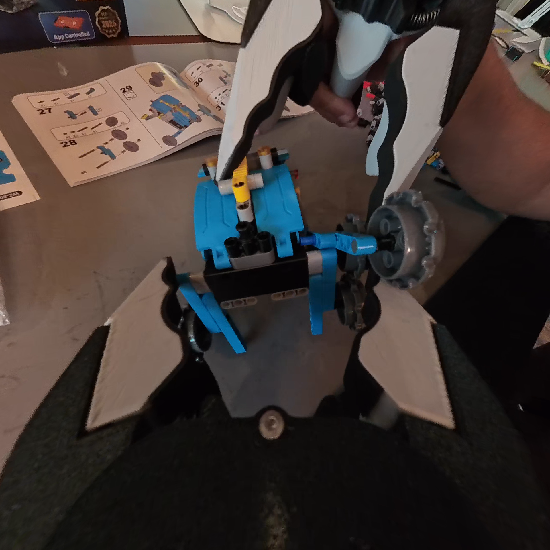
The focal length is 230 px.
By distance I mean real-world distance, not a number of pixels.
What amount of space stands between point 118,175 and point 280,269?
0.21 metres

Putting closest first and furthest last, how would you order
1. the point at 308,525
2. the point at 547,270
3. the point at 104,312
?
1. the point at 308,525
2. the point at 104,312
3. the point at 547,270

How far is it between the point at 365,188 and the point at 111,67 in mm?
356

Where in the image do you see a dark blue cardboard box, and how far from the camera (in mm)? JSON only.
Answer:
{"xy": [59, 23], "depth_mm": 266}

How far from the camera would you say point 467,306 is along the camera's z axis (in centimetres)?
24.5

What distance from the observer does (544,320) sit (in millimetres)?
262

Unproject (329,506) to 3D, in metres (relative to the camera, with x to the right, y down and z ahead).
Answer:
(0.010, 0.041, 0.041)

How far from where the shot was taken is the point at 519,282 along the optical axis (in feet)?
0.91

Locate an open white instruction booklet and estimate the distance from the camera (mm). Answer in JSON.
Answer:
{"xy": [104, 119], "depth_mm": 246}

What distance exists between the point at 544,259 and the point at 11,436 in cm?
55.6

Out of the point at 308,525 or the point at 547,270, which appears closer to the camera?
the point at 308,525

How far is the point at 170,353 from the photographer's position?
7.2 cm

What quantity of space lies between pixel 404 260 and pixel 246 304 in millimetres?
88

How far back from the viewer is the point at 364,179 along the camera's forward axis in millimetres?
319

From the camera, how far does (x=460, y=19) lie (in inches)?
4.15

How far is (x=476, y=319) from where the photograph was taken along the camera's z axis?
0.24 m

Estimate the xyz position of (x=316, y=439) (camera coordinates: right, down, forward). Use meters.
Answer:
(0.009, 0.035, 0.049)

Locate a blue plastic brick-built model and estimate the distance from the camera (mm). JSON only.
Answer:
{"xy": [250, 214], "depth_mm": 119}

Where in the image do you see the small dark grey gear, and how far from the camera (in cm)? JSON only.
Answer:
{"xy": [351, 303], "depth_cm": 13.3}

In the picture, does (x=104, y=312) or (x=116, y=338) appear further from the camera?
(x=104, y=312)

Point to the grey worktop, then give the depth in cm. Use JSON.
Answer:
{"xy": [89, 238], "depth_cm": 19.5}

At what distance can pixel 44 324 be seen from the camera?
0.533 ft

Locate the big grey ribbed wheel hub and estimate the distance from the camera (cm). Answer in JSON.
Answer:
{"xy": [404, 238], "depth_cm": 8.2}
